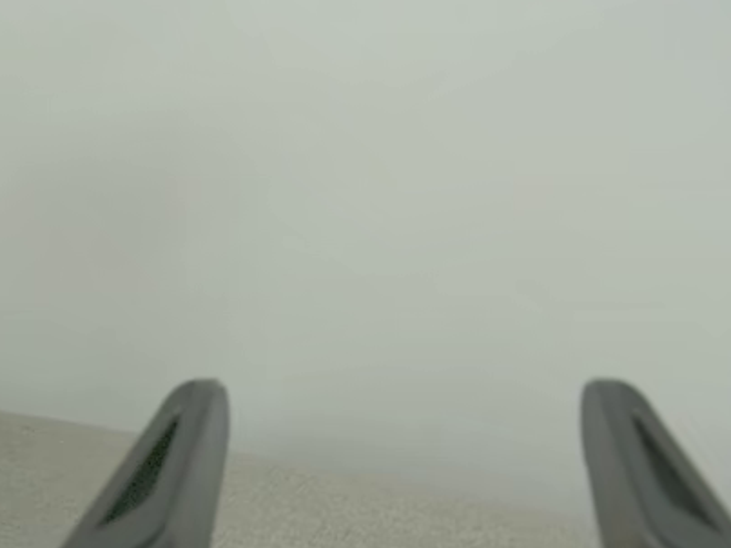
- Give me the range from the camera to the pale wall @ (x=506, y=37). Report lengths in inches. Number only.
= 20.2
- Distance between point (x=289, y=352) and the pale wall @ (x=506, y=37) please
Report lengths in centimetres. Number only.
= 24.7
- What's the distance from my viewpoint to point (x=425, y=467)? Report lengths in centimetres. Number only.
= 59.7
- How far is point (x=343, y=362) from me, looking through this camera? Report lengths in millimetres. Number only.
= 593
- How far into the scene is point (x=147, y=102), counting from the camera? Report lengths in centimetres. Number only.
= 58.2
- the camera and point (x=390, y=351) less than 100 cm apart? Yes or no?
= Yes.
